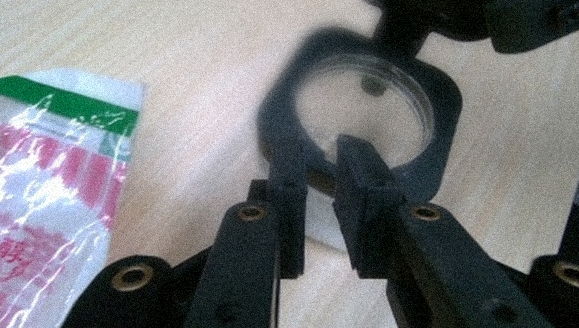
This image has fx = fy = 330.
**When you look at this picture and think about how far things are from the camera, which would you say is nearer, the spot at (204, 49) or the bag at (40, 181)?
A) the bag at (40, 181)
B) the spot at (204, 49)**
A

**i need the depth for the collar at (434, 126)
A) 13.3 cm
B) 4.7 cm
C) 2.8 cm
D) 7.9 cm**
A

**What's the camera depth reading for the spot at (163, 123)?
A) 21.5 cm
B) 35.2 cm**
A

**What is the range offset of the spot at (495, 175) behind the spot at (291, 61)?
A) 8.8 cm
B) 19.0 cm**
A

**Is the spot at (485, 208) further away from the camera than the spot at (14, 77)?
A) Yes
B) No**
A

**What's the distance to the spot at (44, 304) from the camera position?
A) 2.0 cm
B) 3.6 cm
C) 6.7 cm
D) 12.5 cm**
D

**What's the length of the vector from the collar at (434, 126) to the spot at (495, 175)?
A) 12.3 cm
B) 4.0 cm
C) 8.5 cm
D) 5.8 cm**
A

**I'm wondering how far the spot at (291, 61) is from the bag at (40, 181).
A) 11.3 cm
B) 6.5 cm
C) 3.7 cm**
A

